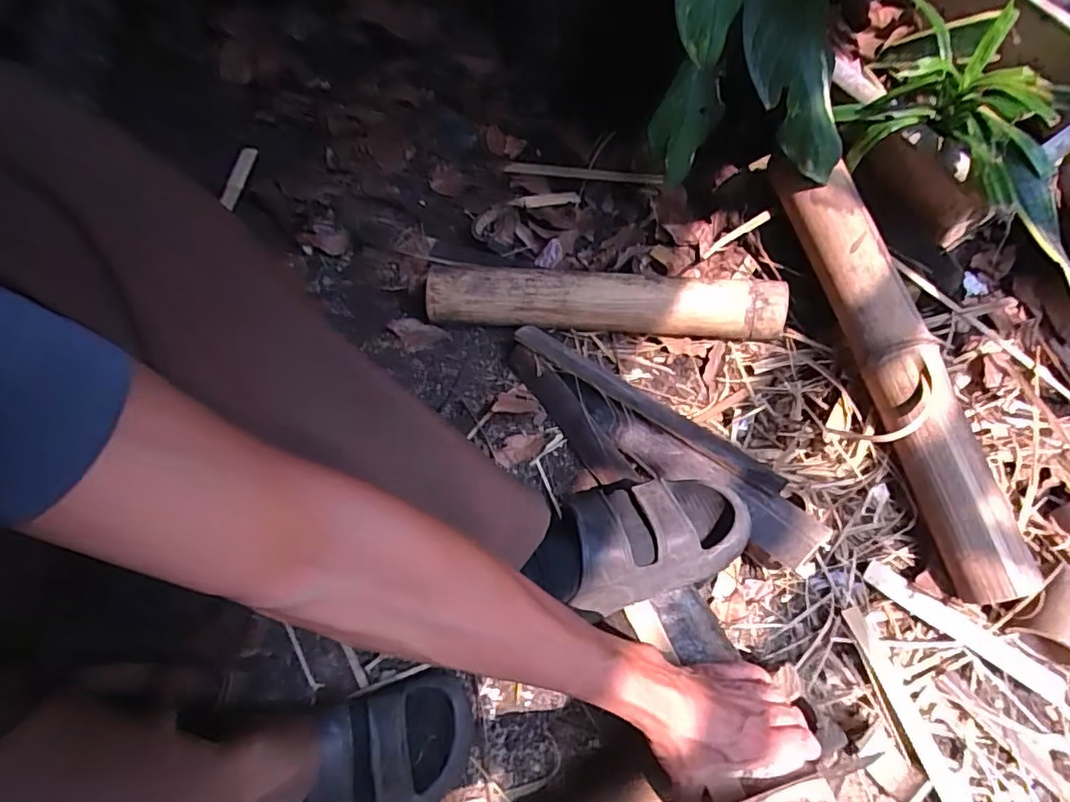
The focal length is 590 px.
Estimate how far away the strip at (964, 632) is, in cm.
59.2
